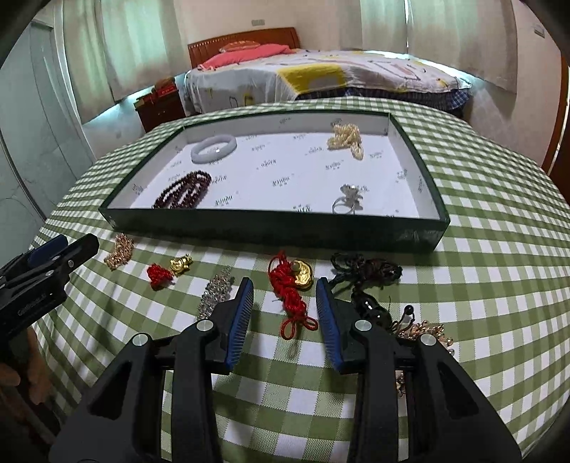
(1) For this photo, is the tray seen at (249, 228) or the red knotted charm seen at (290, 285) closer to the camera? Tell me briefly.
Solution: That's the red knotted charm.
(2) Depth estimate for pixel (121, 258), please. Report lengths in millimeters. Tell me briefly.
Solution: Around 174 mm.
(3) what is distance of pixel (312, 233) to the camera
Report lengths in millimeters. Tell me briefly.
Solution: Estimated at 146 mm.
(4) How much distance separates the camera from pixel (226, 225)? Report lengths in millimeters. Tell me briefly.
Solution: Around 158 mm.
